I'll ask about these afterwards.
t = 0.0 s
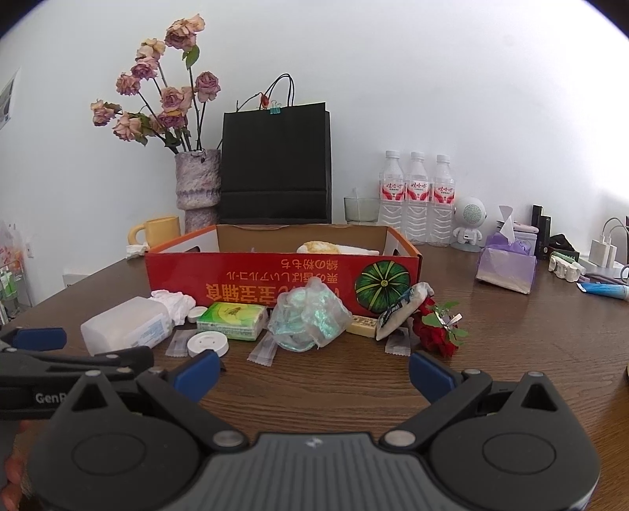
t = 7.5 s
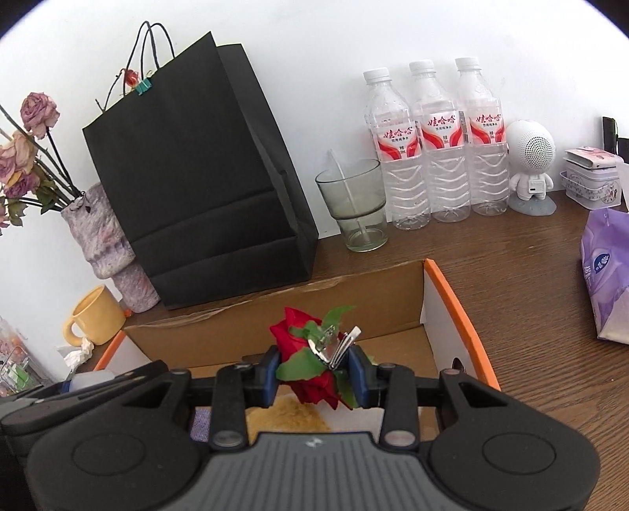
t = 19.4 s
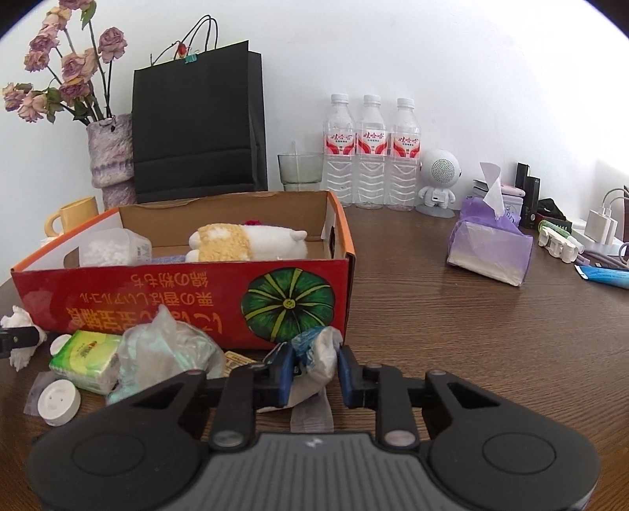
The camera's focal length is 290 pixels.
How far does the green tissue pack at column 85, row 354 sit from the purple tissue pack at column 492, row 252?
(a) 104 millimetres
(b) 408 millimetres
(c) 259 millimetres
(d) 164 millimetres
b
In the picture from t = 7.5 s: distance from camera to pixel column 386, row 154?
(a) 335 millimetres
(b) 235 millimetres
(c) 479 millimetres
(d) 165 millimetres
a
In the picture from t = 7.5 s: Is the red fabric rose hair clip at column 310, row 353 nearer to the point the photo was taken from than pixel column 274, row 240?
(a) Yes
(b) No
a
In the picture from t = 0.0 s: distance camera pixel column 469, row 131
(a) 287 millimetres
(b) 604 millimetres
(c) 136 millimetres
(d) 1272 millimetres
b
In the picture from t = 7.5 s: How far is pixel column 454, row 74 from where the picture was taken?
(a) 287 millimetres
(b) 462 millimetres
a
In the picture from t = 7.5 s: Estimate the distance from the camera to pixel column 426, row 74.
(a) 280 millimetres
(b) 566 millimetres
a
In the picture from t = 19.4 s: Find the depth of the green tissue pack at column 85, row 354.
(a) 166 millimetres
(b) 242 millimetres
a
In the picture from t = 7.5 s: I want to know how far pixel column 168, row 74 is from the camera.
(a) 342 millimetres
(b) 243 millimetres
b
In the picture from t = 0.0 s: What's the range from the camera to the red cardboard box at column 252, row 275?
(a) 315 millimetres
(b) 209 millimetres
a
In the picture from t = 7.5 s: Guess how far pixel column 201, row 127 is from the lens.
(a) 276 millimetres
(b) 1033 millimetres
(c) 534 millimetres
a
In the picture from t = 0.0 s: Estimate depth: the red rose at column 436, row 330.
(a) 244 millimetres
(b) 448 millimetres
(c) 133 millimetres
a
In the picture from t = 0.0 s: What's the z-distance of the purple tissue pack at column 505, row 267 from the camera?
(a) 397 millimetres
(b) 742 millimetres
a
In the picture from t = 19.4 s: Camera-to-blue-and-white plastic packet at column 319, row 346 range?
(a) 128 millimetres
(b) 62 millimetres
a
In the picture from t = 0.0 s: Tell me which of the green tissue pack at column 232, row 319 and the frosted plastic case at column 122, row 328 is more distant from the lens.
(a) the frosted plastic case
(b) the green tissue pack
b
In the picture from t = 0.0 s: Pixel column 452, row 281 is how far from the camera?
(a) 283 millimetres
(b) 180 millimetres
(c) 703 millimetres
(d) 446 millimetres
d
